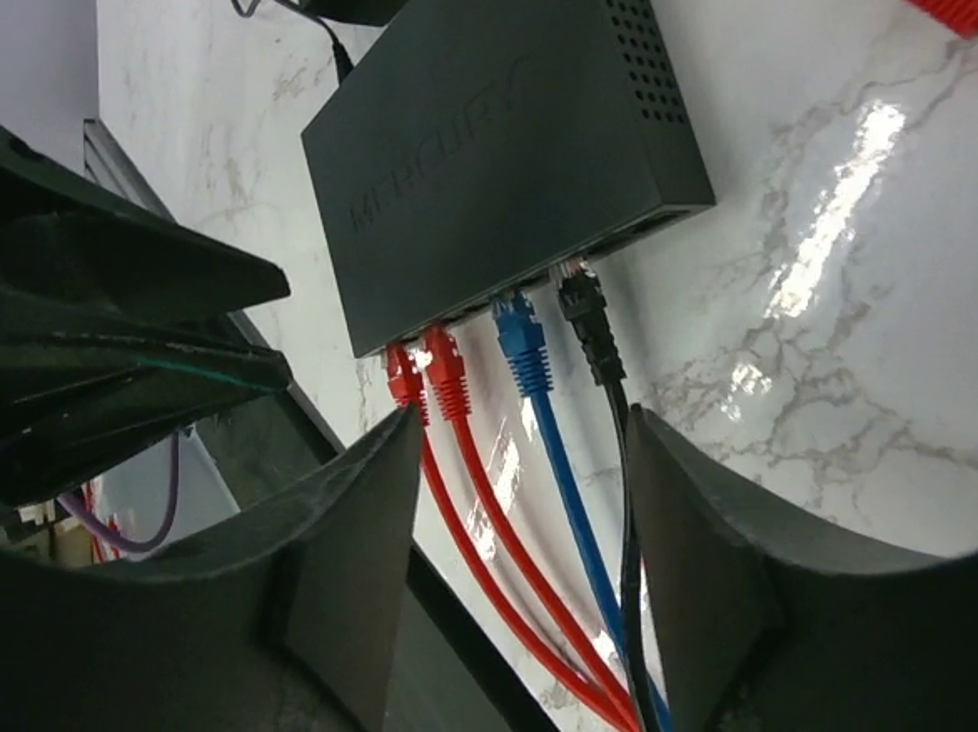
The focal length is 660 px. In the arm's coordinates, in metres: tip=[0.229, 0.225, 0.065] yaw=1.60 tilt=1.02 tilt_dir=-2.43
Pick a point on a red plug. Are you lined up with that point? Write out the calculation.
Red plug: pixel (446, 374)
Where the gripper would land if lowered vertically: (664, 385)
Offset right in the picture ≈ -0.082 m
Offset up in the picture ≈ -0.007 m
Picture right, in the arm's axes = (cos(yaw), sin(yaw)) = (cos(1.60), sin(1.60)) = (-0.029, 1.000)
Picture up, in the arm's axes = (-sin(yaw), cos(yaw)) = (-1.000, -0.029)
Move = offset right * picture right + offset up * picture up = -0.082 * (-0.029, 1.000) + (-0.007) * (-1.000, -0.029) = (0.009, -0.082) m
New position = tip + move = (0.229, 0.225) + (0.009, -0.082) = (0.238, 0.143) m
Distance to move = sqrt(0.009^2 + (-0.082)^2) = 0.082 m
Lined up (within 0.02 m)? 0.082 >= 0.02, so no
